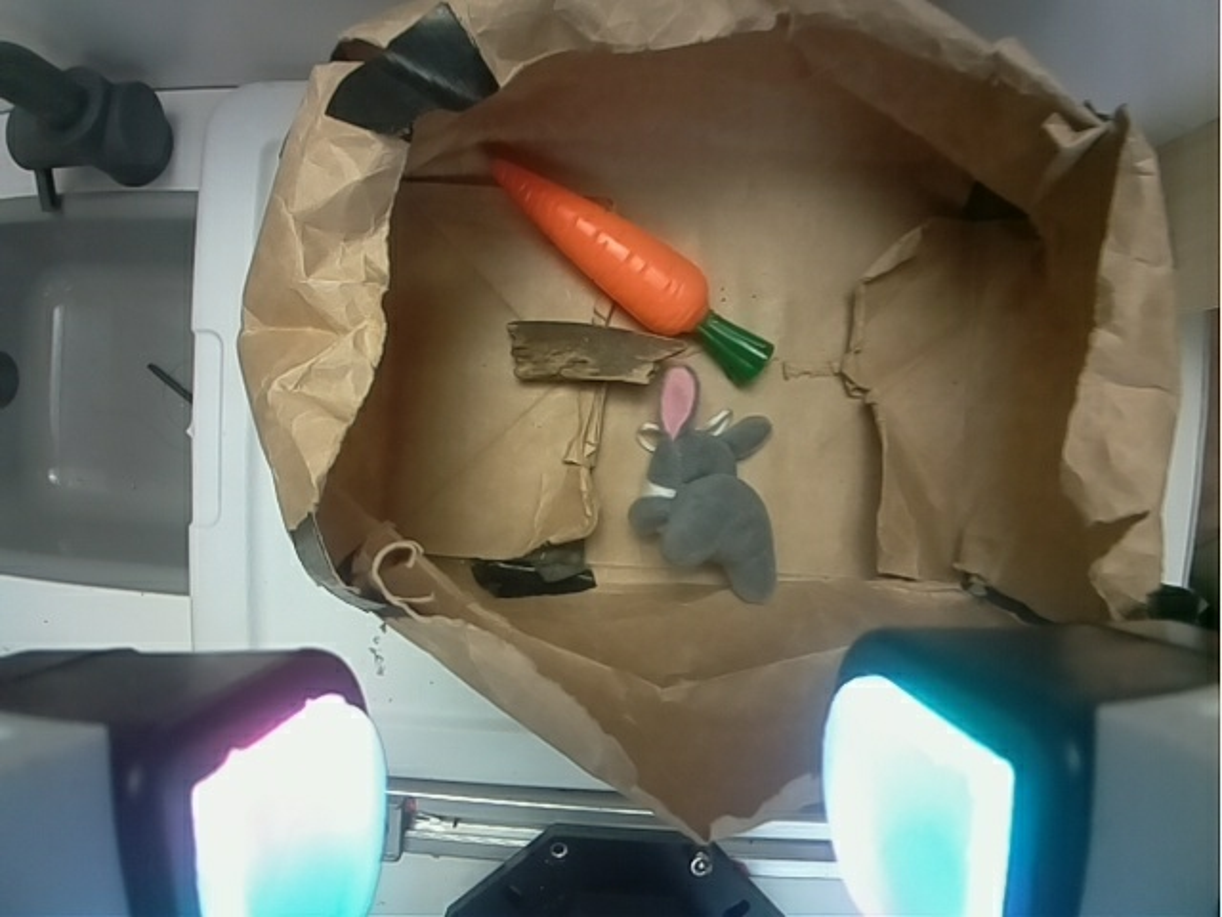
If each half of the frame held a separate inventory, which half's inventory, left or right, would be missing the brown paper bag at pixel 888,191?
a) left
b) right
a) left
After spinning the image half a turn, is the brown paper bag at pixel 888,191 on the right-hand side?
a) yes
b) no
b) no
